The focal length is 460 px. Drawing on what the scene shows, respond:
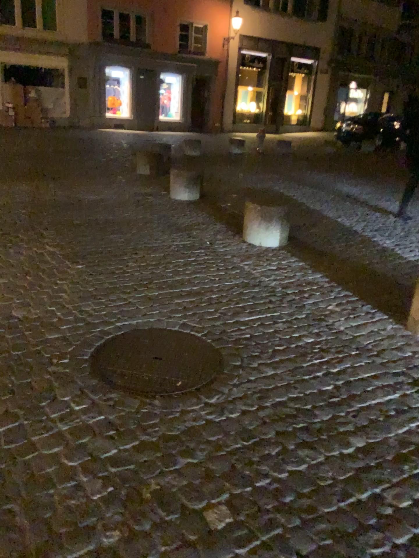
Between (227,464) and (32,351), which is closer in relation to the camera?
(227,464)

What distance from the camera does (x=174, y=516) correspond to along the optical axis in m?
1.59

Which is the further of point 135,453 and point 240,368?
point 240,368

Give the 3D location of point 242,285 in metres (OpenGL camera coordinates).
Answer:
(0.27, -0.10, -3.70)

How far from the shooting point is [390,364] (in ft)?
8.88

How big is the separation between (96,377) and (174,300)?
1.07 meters

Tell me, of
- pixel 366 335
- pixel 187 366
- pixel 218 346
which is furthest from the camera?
pixel 366 335

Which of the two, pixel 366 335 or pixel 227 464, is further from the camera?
pixel 366 335

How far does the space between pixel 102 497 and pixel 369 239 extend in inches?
162

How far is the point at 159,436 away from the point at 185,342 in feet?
2.70

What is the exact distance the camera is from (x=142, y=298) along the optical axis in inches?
130

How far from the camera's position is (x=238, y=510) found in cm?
163

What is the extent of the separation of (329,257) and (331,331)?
5.16 ft

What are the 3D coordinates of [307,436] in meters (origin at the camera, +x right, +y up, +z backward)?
(0.44, -0.73, -2.04)

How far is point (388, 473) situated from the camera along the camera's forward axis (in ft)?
6.14

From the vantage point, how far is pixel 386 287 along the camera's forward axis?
12.5 feet

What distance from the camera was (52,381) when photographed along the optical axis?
2.30 meters

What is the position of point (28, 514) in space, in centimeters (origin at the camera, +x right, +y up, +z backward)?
(-62, -83, -157)

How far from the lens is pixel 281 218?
4863mm

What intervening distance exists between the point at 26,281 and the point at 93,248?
923mm

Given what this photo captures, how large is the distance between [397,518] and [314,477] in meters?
0.32

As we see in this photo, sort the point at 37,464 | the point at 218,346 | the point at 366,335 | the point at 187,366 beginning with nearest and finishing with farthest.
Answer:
the point at 37,464
the point at 187,366
the point at 218,346
the point at 366,335

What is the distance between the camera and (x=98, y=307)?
3115 mm
